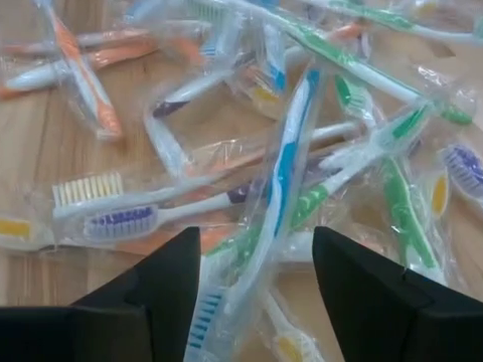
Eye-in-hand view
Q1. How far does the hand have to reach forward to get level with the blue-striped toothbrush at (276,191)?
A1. About 1.4 inches

